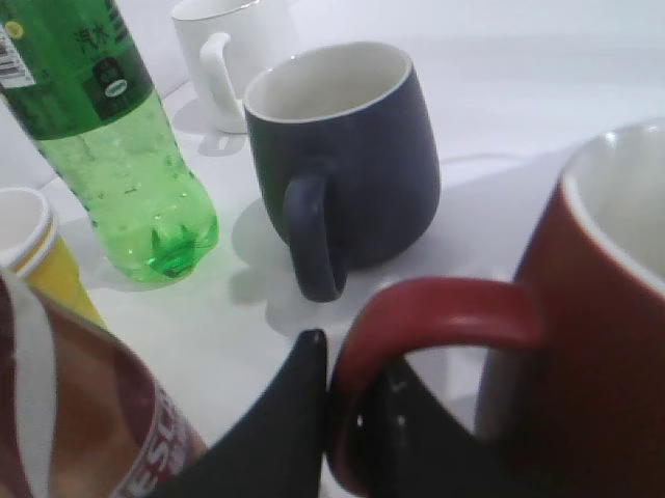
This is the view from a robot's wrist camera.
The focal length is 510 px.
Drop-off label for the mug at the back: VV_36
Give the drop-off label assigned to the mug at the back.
VV_36

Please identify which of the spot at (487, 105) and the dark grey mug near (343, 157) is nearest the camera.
The dark grey mug near (343, 157)

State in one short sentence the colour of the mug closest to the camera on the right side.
The mug on the right is dark red.

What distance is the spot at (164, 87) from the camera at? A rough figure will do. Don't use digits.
Nineteen inches

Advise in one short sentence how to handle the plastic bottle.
Grip it gently around the body so the thin plastic does not get crushed.

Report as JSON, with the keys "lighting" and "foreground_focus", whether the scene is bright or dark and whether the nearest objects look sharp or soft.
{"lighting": "bright", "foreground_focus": "soft"}

